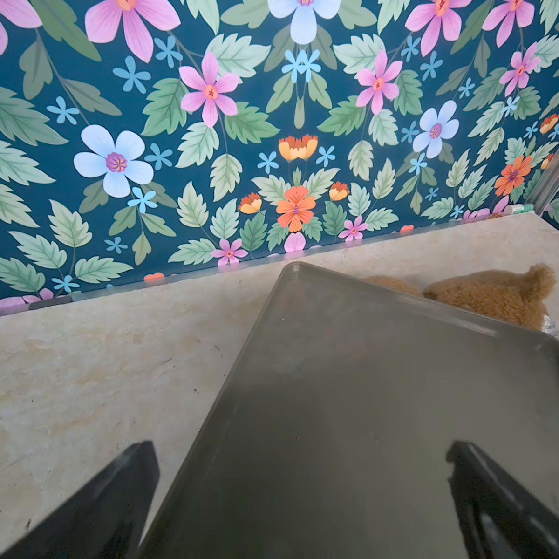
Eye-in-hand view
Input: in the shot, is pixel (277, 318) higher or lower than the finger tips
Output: In the shot, pixel (277, 318) appears higher than the finger tips.
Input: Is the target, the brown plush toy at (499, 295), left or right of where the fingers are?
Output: From what I can see, right.
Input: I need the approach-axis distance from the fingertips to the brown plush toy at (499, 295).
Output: I'd say 0.247 meters.
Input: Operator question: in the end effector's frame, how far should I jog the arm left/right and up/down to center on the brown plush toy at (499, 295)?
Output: Move the gripper 0.217 meters to the right and 0.085 meters down.
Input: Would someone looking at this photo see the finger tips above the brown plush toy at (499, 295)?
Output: No.
